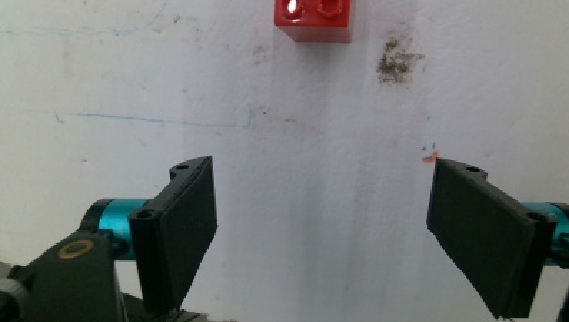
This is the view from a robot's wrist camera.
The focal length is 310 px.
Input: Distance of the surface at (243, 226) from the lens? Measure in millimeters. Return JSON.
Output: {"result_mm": 194}
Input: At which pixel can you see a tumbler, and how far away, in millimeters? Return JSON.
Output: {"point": null, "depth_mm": null}
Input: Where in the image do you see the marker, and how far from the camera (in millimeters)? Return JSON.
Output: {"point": null, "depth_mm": null}
